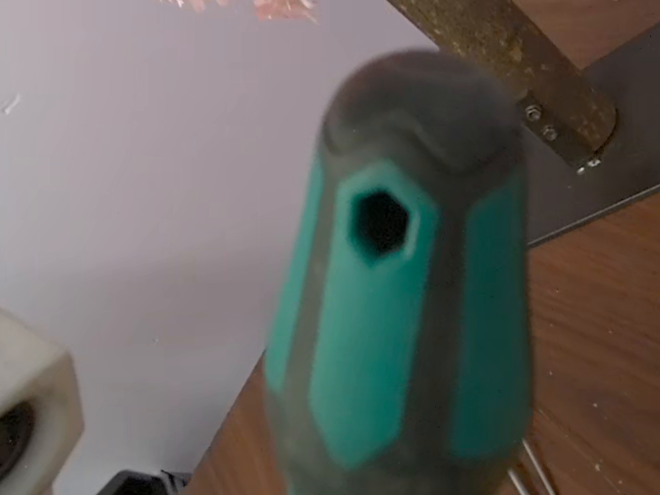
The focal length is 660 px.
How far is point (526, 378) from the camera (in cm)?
6.9
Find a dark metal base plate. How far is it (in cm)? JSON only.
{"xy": [638, 72], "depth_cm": 48.8}
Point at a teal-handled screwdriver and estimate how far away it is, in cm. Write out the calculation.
Location: (442, 391)
Opposite edges: (268, 413), (530, 406)
Size in pixels = √((530 - 268)² + (413 - 406)²) = 262 px
True size ≈ 2.7 cm
Distance from the camera = focal length · true size / size in pixels = 660 · 2.7 / 262 = 6.8 cm
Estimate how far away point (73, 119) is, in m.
0.656
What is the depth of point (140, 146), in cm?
68.4
